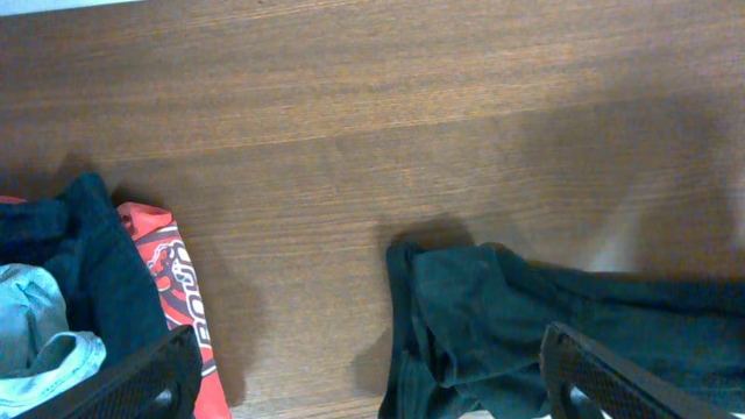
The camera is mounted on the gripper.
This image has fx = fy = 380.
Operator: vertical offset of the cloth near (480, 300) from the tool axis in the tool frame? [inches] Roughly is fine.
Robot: down by 5 inches
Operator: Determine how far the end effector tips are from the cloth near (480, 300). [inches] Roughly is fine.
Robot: ~9 inches
